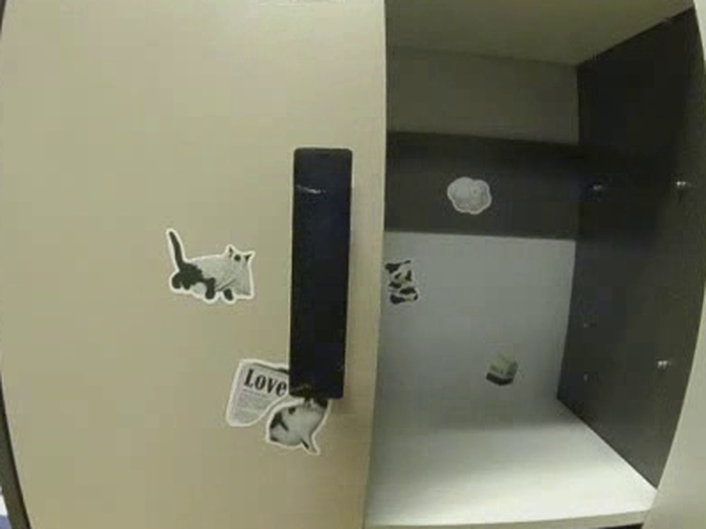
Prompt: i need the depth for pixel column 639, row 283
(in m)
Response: The depth of pixel column 639, row 283 is 0.461 m.

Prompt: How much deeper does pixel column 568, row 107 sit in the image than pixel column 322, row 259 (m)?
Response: The distance from the camera to pixel column 568, row 107 exceeds that to pixel column 322, row 259 by 0.310 m.

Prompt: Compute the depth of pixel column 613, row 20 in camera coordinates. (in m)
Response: Looking through the camera, pixel column 613, row 20 is about 0.418 m away.

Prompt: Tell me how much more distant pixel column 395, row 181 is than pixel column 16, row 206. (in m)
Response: Along the optical axis, pixel column 395, row 181 lies beyond pixel column 16, row 206 by 0.287 m.

